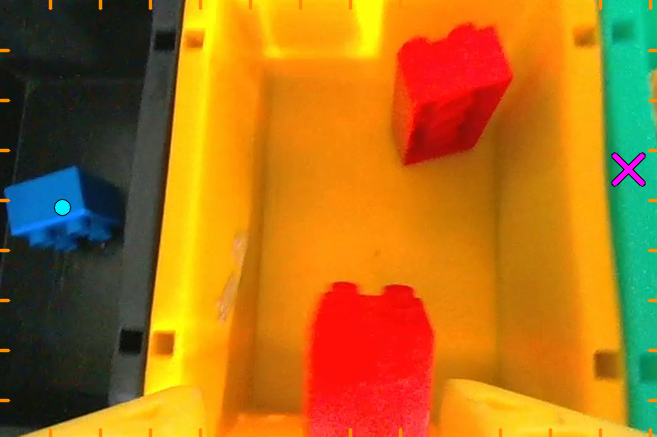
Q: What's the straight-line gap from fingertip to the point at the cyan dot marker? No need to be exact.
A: Around 15 centimetres.
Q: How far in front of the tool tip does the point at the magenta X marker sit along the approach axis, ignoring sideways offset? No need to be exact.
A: Around 5 centimetres.
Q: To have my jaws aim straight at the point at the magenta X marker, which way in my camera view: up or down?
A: Up.
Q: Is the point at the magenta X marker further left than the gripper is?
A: Nope.
